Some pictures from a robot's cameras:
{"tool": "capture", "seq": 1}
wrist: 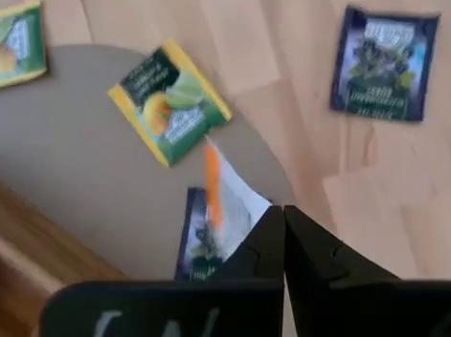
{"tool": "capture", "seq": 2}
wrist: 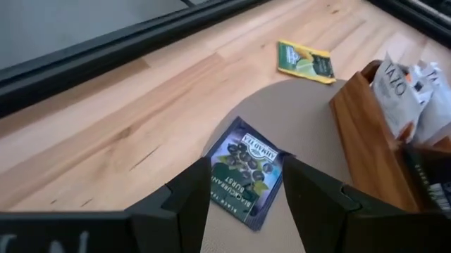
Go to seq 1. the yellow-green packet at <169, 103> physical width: 0.07 metres
